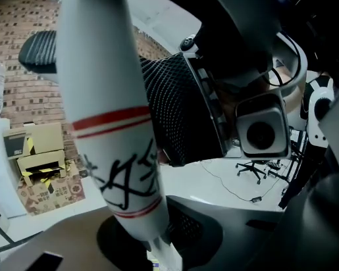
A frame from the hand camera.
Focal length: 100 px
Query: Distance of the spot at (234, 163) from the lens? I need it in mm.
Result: 2133
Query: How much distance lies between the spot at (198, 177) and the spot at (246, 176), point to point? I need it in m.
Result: 0.991
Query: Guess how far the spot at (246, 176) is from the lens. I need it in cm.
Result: 155.0
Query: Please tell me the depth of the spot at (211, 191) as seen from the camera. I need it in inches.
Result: 44.6
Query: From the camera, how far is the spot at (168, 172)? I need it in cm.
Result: 151.2
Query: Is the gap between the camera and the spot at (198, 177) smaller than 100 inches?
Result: yep
